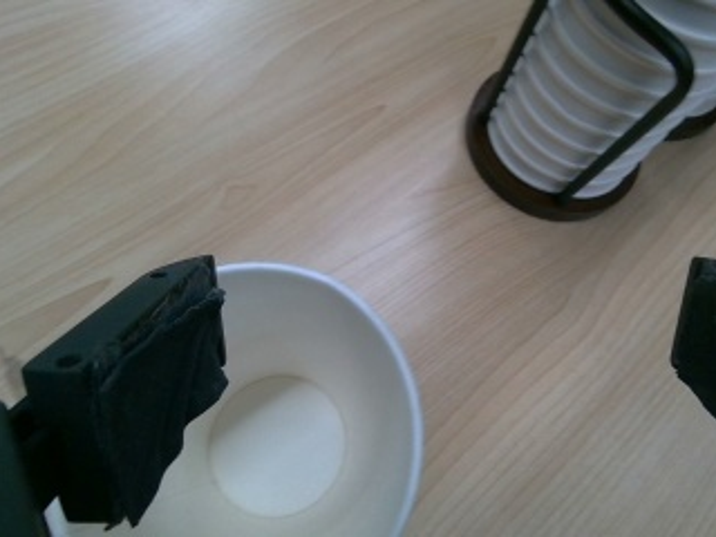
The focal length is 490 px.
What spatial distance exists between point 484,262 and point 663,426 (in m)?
0.122

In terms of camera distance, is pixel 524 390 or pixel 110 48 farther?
pixel 110 48

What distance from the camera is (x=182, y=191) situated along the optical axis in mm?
262

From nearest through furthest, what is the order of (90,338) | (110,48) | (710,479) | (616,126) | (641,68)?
(90,338), (641,68), (616,126), (710,479), (110,48)

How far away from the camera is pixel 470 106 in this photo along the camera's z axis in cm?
28.7

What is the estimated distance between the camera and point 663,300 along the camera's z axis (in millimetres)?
257

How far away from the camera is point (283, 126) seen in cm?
28.1

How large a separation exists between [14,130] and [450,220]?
235 millimetres

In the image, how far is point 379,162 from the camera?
0.276 metres

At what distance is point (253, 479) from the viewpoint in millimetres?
213

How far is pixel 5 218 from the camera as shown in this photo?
0.251 m

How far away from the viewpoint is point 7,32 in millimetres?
291

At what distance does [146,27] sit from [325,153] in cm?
13.5

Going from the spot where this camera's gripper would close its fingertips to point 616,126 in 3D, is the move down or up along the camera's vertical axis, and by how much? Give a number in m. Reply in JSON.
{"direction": "up", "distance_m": 0.070}

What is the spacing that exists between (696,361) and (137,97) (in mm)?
293

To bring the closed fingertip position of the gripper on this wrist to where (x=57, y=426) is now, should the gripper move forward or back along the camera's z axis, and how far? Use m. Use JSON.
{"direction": "back", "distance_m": 0.049}

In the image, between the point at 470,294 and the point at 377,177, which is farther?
the point at 377,177

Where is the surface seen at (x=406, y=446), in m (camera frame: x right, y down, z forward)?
(0.013, 0.047, 0.127)

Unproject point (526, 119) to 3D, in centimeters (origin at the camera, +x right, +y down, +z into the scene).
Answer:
(8.4, -7.3, 23.3)

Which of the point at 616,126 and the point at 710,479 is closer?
the point at 616,126

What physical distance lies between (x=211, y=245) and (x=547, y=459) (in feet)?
0.641

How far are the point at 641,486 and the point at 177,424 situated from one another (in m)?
0.232

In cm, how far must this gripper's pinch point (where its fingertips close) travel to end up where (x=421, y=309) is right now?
13.6

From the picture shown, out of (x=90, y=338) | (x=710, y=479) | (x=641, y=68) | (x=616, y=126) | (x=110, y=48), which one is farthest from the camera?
(x=110, y=48)

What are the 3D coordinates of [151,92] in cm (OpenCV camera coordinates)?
(-11.6, -9.9, 28.3)

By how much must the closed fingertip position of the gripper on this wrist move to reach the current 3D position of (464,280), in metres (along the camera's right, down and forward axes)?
(0.037, -0.001, 0.141)

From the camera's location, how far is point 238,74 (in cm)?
29.2
